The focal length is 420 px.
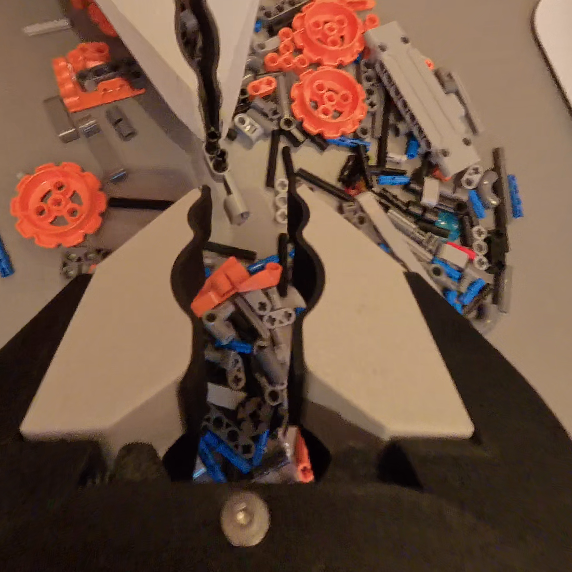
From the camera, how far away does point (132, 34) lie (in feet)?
0.396

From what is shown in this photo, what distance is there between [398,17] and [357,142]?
0.298 feet

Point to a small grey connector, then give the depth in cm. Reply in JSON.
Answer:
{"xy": [221, 162], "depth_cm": 16.3}

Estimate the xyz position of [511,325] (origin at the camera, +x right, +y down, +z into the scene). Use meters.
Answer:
(0.112, 0.017, 0.230)

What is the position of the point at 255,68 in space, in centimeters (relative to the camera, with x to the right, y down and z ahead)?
(-1.8, -11.6, 20.8)

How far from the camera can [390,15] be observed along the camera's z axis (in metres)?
0.234

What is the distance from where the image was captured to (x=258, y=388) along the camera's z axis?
196 mm

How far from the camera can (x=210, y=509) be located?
0.176 ft

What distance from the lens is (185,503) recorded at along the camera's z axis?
5.4 centimetres

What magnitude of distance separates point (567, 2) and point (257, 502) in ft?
1.107

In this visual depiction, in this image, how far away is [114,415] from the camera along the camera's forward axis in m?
0.066

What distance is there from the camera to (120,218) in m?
0.191

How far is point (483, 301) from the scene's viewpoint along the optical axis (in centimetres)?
22.4
